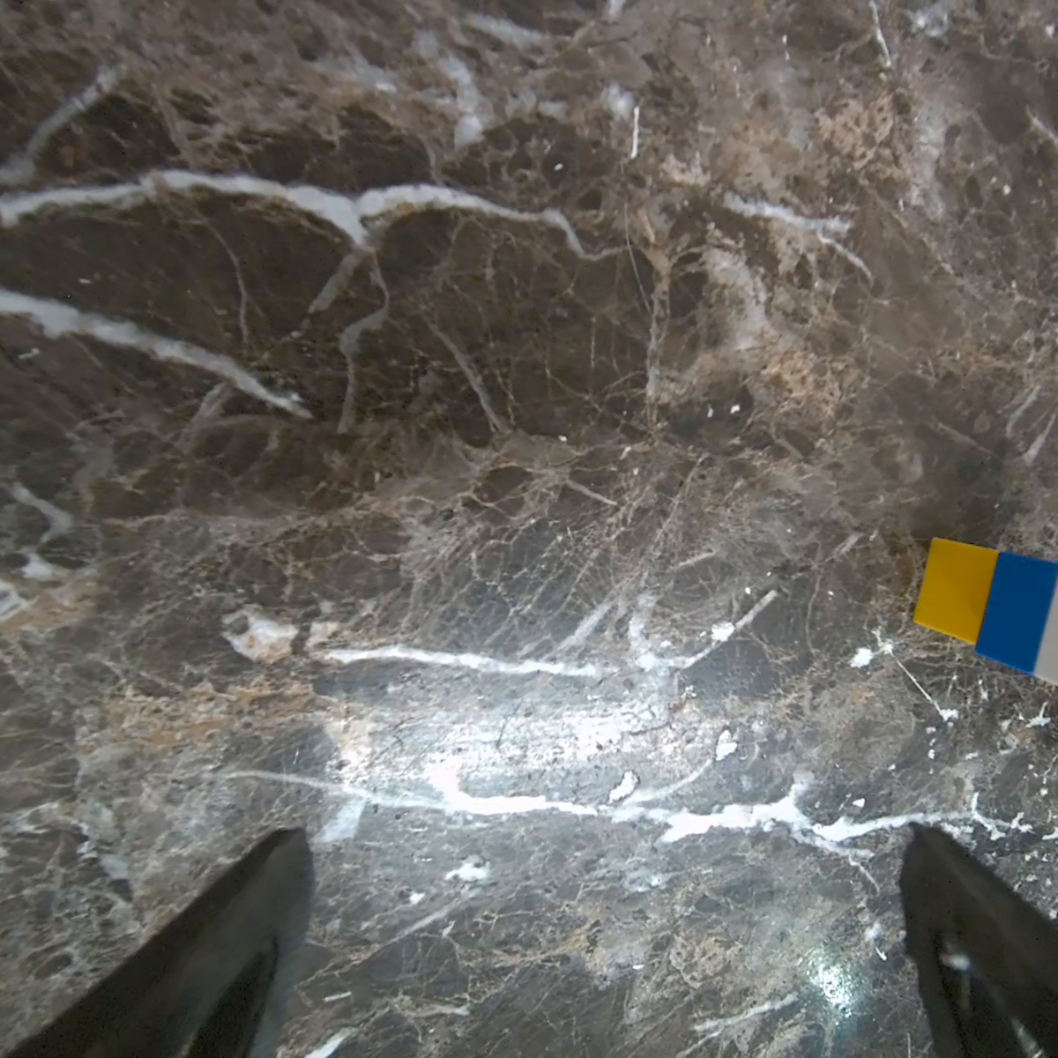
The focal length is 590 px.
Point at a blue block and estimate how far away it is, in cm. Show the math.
Position in the image: (1021, 592)
Opposite edges: (1003, 663), (1030, 558)
Apparent span = √((1030 - 1003)² + (663 - 558)²) = 108 px
True span ≈ 3.1 cm
Depth = focal length × true span / apparent span = 590 × 3.1 / 108 = 16.9 cm
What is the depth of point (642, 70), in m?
0.17
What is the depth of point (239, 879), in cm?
8.0
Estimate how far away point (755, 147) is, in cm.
18.0
